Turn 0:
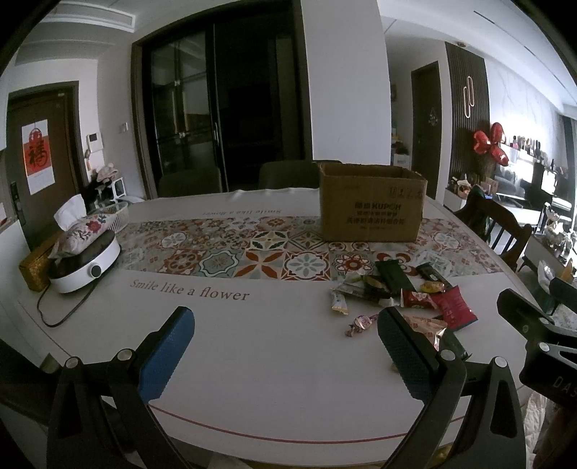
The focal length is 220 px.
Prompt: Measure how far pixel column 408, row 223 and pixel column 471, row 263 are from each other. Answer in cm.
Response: Best guess: 18.1 centimetres.

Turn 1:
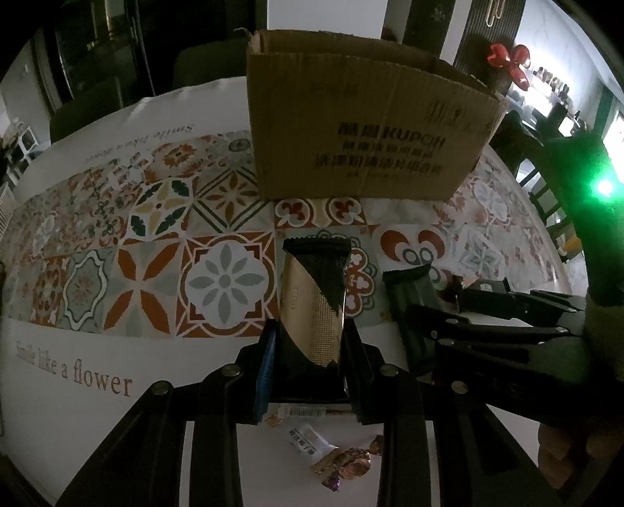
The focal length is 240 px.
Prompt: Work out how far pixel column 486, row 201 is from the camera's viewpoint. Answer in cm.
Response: Close to 27.2 centimetres.

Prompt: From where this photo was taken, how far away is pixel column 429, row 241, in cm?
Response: 22.6 centimetres from the camera.

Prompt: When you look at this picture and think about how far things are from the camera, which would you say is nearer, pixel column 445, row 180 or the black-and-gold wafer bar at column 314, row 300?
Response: The black-and-gold wafer bar at column 314, row 300 is nearer the lens.

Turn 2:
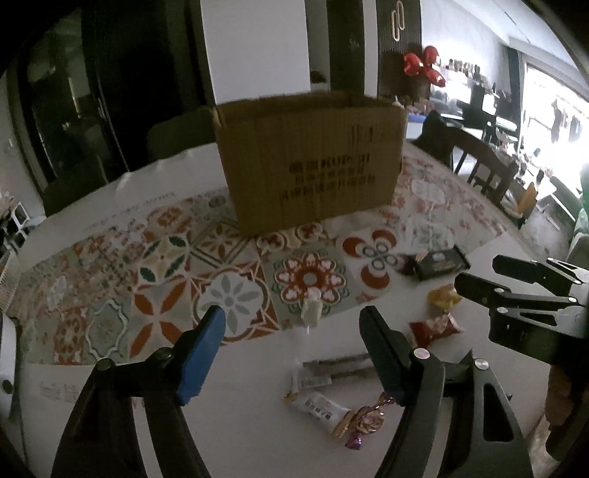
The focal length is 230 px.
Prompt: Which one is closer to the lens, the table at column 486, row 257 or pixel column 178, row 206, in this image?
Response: The table at column 486, row 257 is the nearer one.

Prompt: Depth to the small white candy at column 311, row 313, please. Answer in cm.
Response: Looks like 20.6 centimetres.

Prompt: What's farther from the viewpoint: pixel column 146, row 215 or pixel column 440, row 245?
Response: Pixel column 146, row 215 sits farther back.

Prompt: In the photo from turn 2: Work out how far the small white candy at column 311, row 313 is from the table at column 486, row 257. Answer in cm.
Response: Estimated: 26.7 centimetres.

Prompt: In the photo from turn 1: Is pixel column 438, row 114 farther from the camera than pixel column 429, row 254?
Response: no

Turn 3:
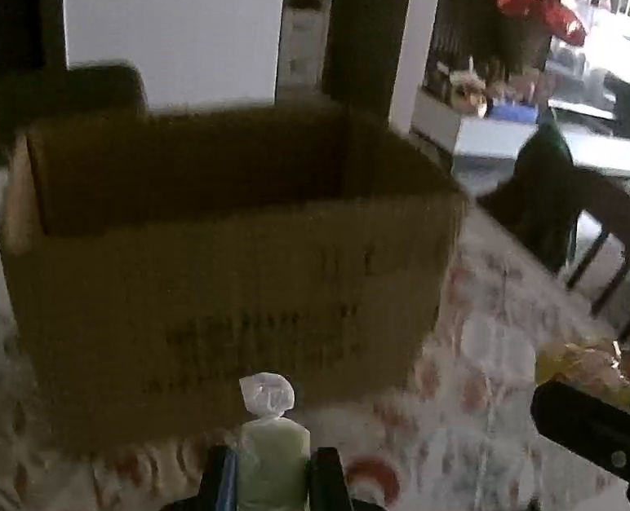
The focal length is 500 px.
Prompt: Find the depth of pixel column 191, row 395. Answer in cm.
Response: It's 25.4 centimetres away.

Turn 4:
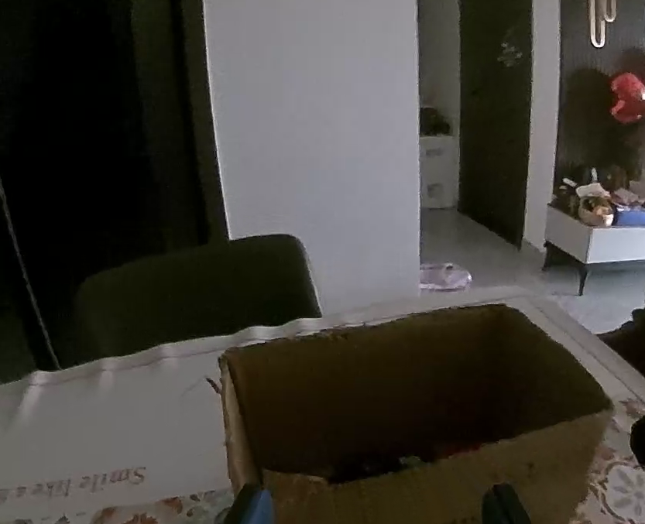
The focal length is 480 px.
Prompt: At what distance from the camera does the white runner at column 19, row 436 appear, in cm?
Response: Approximately 49.2 centimetres.

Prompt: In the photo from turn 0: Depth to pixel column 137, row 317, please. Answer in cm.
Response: 30.5 centimetres from the camera.

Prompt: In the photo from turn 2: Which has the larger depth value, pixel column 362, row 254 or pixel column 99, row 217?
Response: Pixel column 99, row 217, by depth.

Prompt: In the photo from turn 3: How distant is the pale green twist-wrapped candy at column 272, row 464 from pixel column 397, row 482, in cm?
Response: 19.1 centimetres or so.

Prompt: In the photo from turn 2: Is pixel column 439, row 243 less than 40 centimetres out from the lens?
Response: yes

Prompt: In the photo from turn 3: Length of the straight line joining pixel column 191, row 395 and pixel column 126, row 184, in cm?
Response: About 14.9 centimetres apart.

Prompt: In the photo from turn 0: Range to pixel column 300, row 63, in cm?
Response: Somewhere near 115.4 centimetres.

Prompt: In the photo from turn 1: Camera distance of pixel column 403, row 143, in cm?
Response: 17.6 centimetres.

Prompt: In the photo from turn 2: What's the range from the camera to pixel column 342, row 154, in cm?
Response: It's about 23.5 centimetres away.

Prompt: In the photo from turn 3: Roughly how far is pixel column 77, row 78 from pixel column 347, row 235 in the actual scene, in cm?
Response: Roughly 53.8 centimetres.

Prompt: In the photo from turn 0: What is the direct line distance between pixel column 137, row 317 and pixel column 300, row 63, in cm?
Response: I get 166.0 centimetres.

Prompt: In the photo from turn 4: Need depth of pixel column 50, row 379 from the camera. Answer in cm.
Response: About 60.7 centimetres from the camera.

